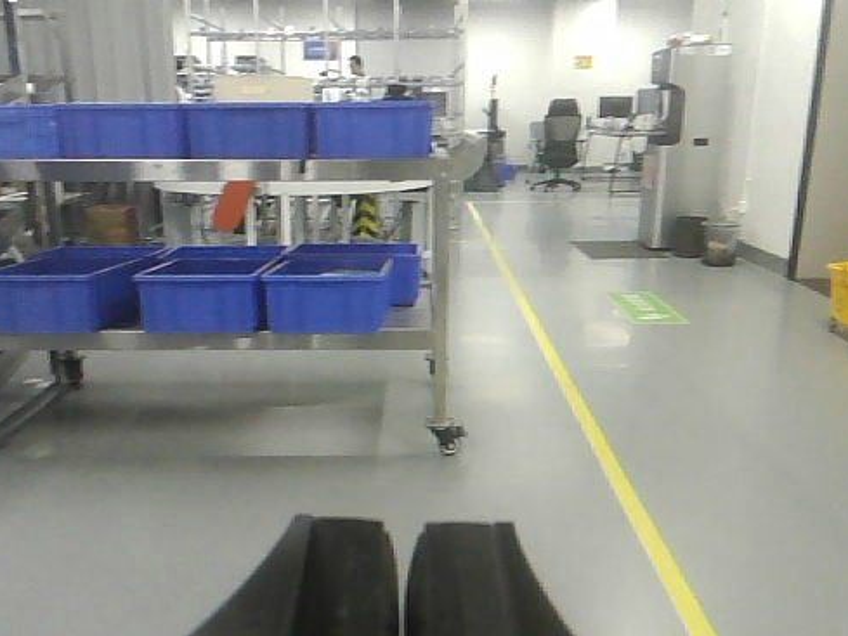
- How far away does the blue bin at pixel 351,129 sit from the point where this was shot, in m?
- 2.321 m.
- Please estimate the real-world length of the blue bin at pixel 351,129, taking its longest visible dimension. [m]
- 0.314 m.
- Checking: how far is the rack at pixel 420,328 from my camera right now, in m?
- 2.441 m.
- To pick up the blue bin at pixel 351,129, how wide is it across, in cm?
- 14.6 cm.
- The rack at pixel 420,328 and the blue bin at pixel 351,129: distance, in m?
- 0.580 m.
